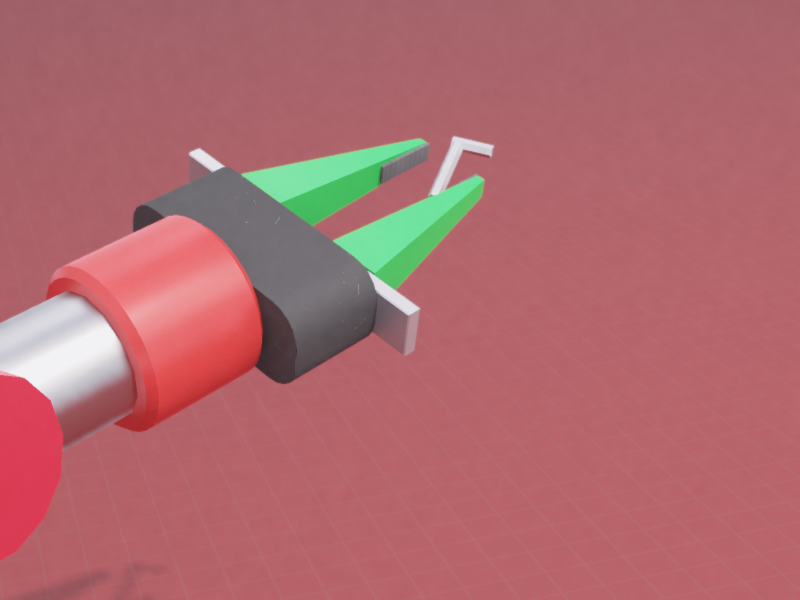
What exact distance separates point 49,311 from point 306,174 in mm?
137

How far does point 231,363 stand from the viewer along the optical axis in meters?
0.517

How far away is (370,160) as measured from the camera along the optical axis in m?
0.603

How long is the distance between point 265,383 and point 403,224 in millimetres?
697

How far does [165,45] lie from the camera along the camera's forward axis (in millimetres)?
2860

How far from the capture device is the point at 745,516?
39.54 inches

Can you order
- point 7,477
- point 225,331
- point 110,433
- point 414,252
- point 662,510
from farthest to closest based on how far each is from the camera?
point 110,433
point 662,510
point 414,252
point 225,331
point 7,477

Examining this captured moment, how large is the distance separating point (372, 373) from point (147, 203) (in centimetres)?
72.3

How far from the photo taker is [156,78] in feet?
8.350

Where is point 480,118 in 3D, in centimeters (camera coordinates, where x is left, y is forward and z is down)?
(-12.0, 217.8, -27.1)

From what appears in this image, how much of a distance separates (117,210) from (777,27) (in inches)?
62.35

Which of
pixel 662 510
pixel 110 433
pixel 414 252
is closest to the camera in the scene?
pixel 414 252

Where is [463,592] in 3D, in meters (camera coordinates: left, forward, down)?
(-0.040, 0.922, 0.185)

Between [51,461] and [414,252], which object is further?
[414,252]

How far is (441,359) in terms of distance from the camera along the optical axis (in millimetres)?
1289

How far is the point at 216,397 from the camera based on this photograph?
122.4 cm

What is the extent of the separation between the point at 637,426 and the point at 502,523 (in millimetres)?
191

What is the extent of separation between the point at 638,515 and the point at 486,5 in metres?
2.355

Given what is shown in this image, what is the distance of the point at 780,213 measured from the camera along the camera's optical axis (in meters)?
1.675

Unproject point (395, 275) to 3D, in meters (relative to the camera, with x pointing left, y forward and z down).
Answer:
(0.002, 0.561, -0.009)

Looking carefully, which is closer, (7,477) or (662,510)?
(7,477)

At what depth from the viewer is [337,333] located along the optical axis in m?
0.528
